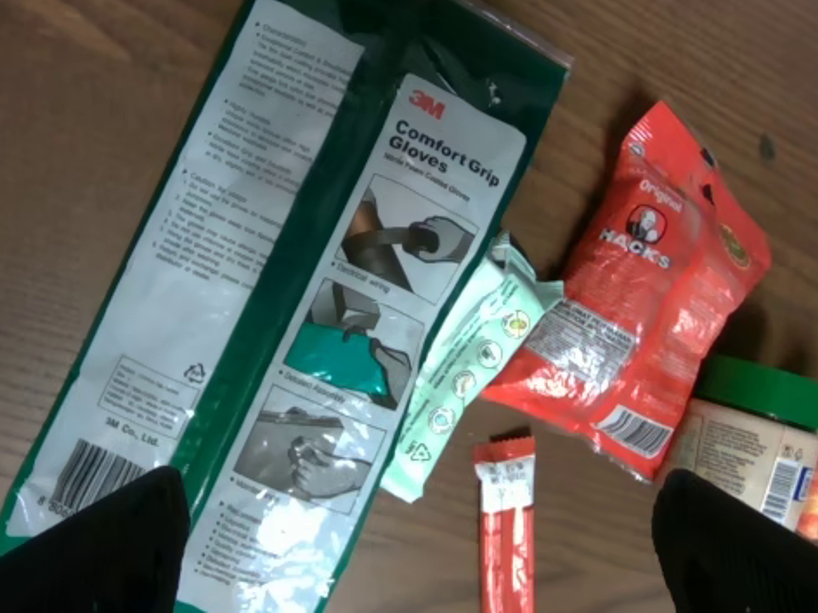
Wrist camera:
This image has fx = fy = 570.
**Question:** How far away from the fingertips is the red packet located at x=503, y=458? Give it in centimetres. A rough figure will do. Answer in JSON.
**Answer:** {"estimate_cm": 20}

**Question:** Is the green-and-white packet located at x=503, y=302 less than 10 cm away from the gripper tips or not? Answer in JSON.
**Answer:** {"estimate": false}

